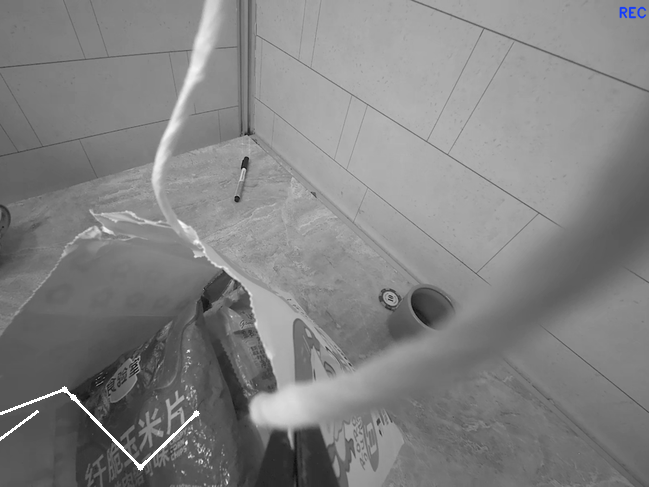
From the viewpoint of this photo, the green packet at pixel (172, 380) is 17.3 cm away.
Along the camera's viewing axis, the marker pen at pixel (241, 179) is 59.5 cm out.
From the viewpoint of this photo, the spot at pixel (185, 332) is 18.4 cm away.
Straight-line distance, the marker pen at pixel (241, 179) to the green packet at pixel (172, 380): 48.2 cm.
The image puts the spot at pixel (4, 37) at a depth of 39.4 cm.
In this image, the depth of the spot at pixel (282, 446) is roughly 6.9 cm.
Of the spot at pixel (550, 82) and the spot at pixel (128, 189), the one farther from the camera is the spot at pixel (128, 189).
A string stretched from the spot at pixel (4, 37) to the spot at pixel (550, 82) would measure 75.7 cm.
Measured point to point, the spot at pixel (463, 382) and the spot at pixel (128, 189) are 67.0 cm apart.
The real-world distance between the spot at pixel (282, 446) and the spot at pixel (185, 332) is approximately 14.6 cm.
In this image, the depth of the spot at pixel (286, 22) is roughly 55.8 cm.
